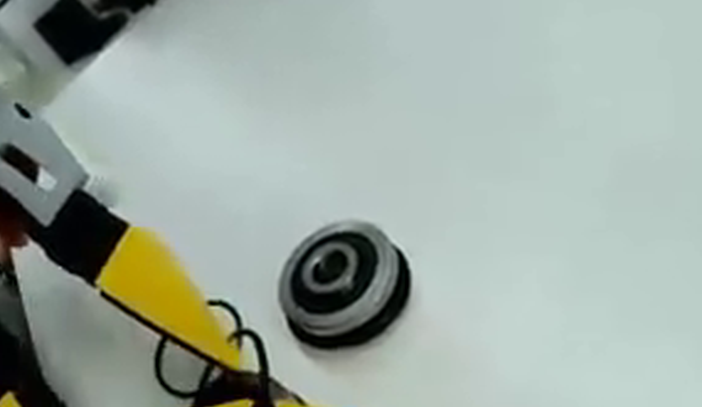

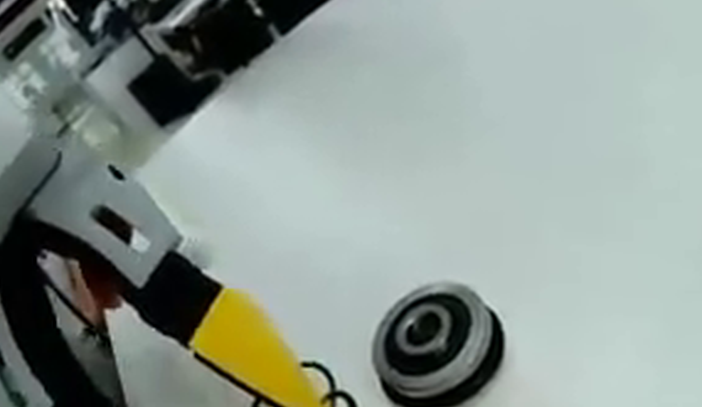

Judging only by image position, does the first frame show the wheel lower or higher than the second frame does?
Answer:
Higher
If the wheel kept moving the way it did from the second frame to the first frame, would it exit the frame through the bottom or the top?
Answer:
The top
